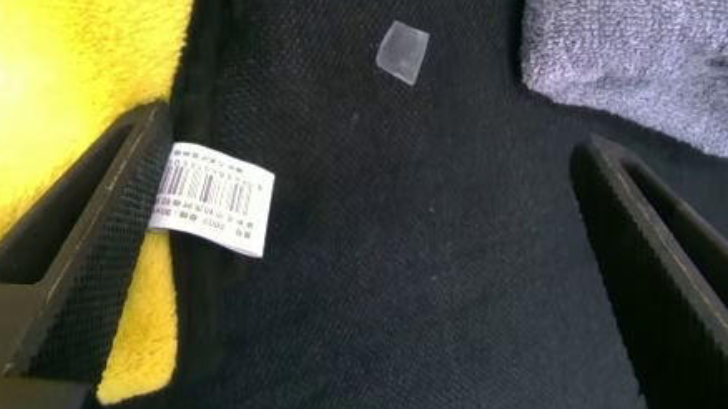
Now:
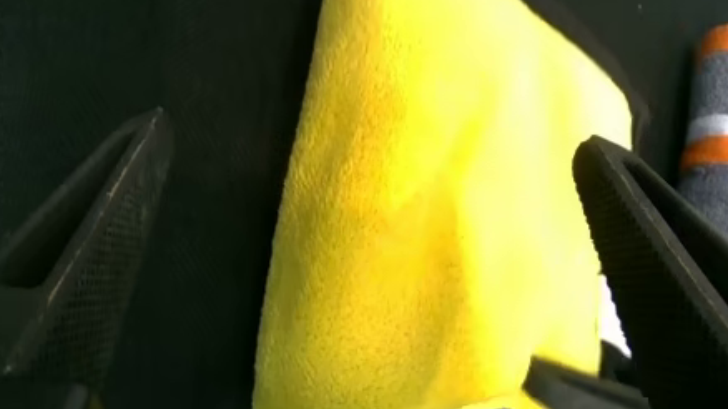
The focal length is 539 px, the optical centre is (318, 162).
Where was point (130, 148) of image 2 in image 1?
on the gripper
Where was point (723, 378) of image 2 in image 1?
on the gripper
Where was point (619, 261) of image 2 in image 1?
on the gripper
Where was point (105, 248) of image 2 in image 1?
on the gripper
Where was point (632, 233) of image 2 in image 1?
on the gripper
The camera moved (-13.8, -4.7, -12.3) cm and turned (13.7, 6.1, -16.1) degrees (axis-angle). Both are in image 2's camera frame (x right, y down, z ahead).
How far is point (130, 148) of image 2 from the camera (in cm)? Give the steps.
Match in image 1: it moves with the camera, so can't triangulate
Depth: about 10.1 cm
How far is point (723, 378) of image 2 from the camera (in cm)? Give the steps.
Match in image 1: it moves with the camera, so can't triangulate
Depth: about 7.2 cm
